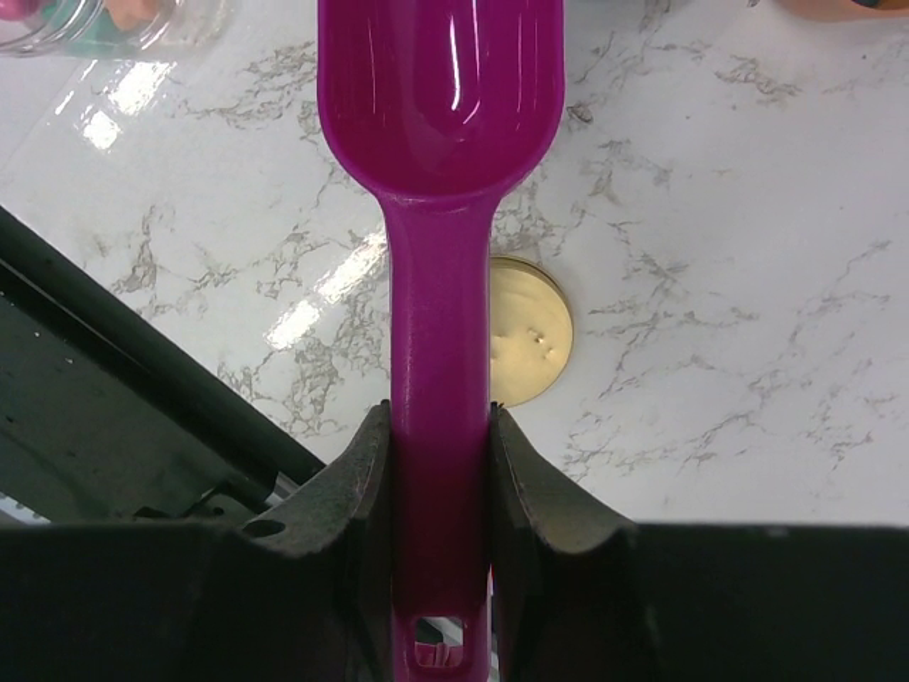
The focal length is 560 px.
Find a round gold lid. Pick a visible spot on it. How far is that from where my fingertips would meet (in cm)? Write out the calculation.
Where the fingertips would meet: at (444, 420), depth ≈ 14.9 cm
Round gold lid: at (531, 326), depth ≈ 28.5 cm
Ahead = object depth − fingertip depth = 28.5 − 14.9 = 13.6 cm
Right of the fingertips ≈ 4.3 cm
Down from the fingertips ≈ -2.9 cm
Straight-line distance = √(ahead² + right² + down²) = √(13.6² + 4.3² + (-2.9)²) = 14.6 cm
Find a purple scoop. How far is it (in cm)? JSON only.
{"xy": [443, 91], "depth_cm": 12.5}
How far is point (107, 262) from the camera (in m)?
0.274
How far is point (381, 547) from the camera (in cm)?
9.3
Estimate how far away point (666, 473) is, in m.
0.342
